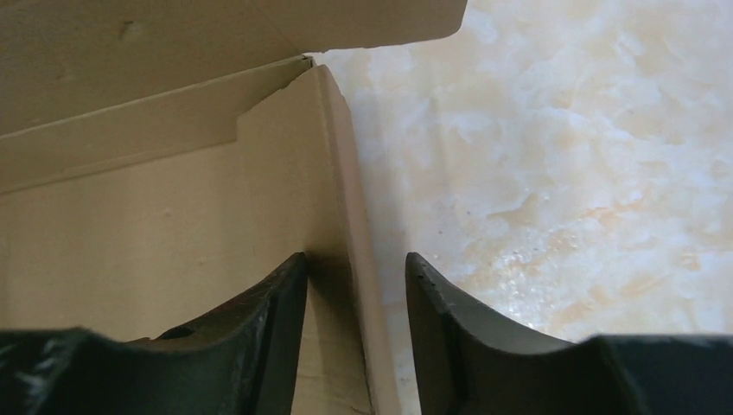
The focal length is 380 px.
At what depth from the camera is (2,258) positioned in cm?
23.4

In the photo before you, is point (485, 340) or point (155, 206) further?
point (155, 206)

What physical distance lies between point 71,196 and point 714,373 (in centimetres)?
29.5

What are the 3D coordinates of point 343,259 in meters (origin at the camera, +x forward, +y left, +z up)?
(0.139, 0.009, -0.018)

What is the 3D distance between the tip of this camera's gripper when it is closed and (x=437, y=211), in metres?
0.071

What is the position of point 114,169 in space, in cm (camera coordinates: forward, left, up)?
(23.0, 15.7, 2.5)

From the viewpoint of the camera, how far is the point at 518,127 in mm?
202

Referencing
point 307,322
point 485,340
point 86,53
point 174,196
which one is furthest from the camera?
point 174,196

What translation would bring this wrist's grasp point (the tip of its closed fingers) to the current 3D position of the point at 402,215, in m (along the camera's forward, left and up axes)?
(0.055, -0.023, 0.017)

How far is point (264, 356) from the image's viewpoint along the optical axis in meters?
0.083

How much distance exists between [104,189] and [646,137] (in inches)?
12.29

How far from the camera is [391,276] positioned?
0.660ft

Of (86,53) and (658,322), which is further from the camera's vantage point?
(658,322)

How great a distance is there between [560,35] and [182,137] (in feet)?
0.696

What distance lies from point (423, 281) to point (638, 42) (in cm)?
19.1

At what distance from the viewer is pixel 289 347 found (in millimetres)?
111

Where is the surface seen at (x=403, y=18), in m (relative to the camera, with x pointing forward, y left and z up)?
(0.120, -0.012, 0.062)

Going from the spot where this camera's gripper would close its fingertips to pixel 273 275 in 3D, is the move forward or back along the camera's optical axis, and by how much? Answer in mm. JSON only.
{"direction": "back", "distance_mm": 33}

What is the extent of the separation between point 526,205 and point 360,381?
0.406ft

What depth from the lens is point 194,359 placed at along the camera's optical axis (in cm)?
5.0

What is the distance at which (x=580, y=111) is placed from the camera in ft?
0.650

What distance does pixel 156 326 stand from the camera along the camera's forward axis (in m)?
0.215

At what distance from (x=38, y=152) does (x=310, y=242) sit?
0.495ft

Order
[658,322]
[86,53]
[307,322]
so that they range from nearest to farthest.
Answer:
[86,53], [307,322], [658,322]

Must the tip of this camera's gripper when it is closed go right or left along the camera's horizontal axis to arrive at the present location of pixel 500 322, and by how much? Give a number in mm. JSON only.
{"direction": "right", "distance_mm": 34}

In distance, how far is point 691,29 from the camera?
0.196 m

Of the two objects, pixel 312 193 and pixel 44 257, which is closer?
pixel 312 193
